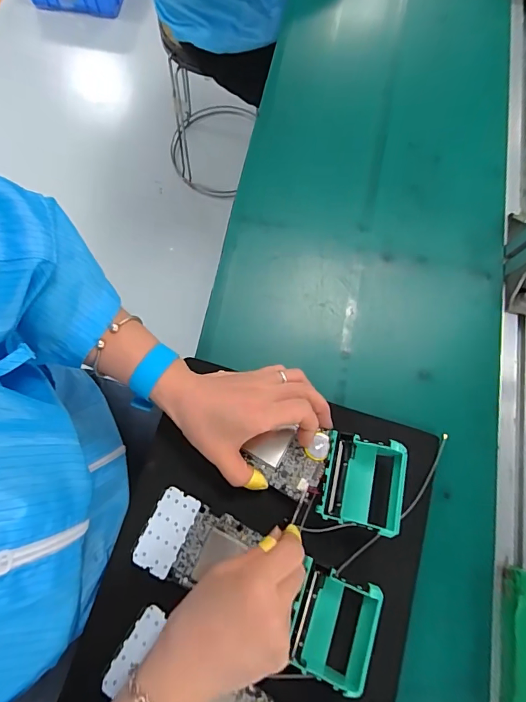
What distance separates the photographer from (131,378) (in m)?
0.331

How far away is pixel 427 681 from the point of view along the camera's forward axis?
0.344 metres

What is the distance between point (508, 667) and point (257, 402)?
0.283 meters

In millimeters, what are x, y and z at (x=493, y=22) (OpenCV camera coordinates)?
(323, -465, 566)

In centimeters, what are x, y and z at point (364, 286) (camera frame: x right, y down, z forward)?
(10.7, -7.1, 43.4)

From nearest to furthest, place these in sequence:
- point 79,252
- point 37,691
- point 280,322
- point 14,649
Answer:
point 14,649, point 79,252, point 280,322, point 37,691

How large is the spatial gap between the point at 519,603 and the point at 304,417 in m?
0.226

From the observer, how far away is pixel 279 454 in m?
0.365

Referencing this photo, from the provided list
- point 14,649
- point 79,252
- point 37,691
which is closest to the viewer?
point 14,649

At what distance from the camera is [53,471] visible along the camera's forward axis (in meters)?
0.241

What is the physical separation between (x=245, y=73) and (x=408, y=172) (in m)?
0.530

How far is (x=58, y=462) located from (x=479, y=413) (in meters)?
0.371

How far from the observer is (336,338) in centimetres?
42.2

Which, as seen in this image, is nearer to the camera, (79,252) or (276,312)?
(79,252)

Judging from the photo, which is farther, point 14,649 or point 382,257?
point 382,257

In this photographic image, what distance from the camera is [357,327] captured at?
0.426 meters

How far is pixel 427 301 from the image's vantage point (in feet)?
1.411

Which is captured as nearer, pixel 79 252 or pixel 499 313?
pixel 79 252

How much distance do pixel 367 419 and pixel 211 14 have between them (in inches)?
31.31

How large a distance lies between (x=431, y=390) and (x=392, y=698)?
0.824 ft

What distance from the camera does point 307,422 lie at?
0.330 m

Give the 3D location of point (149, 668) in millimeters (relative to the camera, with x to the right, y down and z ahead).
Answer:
(-73, 200, 263)

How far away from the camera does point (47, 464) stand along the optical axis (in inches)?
9.38
